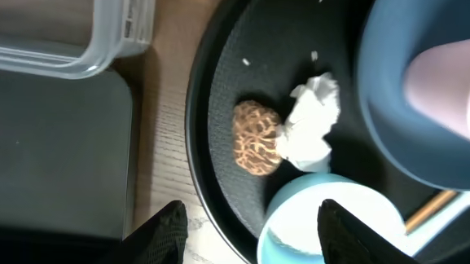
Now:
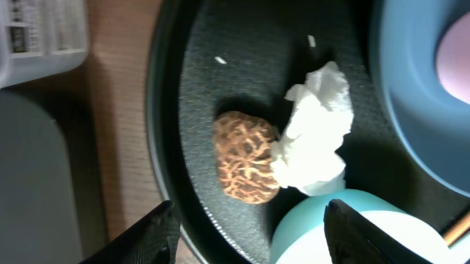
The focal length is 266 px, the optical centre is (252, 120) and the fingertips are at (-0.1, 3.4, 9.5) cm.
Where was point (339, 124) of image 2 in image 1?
[328, 116]
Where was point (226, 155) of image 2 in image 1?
[243, 131]
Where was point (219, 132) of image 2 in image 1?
[239, 114]
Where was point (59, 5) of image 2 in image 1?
[145, 10]
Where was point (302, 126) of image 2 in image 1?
[302, 114]
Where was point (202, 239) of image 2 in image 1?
[214, 206]
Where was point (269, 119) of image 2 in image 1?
[276, 109]
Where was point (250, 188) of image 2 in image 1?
[256, 160]
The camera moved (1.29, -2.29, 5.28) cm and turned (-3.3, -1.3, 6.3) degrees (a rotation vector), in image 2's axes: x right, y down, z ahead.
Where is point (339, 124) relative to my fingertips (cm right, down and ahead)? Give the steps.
In image 1: (328, 116)
Lens distortion: small
Corrected for the turn = (328, 116) rotated by (3.3, 1.3, -6.3) degrees = (333, 92)
Parallax in y = 92 - 124 = -32 px
Pixels from centre = 92 - 120 = -28 px
Depth = (focal length * move down - pixels from centre * move ahead) / parallax = (266 * (-2.29) - (-28) * 5.28) / (-32) = (-609.14 - (-147.84)) / (-32) = -461.3 / (-32) = 14.4 cm
Right of the camera = (x - centre x) * depth / focal length = (339 - 252) * 14.4 / 266 = 4.7 cm
Down from the camera = (y - centre y) * depth / focal length = (124 - 120) * 14.4 / 266 = 0.2 cm
From the fingertips = (right, down, depth) - fingertips = (4.7, 0.2, 14.4) - (-0.1, 3.4, 9.5) = (4.8, -3.2, 4.9) cm
If I closed now, would that point be between the fingertips? no
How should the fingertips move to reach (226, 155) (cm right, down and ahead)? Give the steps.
In image 1: (243, 131)
Lens distortion: small
Corrected for the turn = (243, 131) rotated by (3.3, 1.3, -6.3) degrees = (249, 116)
Parallax in y = 116 - 155 = -39 px
Pixels from centre = 116 - 120 = -4 px
Depth = (focal length * move down - pixels from centre * move ahead) / parallax = (266 * (-2.29) - (-4) * 5.28) / (-39) = (-609.14 - (-21.12)) / (-39) = -588.02 / (-39) = 15.1 cm
Right of the camera = (x - centre x) * depth / focal length = (226 - 252) * 15.1 / 266 = -1.5 cm
Down from the camera = (y - centre y) * depth / focal length = (155 - 120) * 15.1 / 266 = 2.0 cm
From the fingertips = (right, down, depth) - fingertips = (-1.5, 2.0, 15.1) - (-0.1, 3.4, 9.5) = (-1.4, -1.4, 5.6) cm
If I closed now, would that point be between the fingertips? no
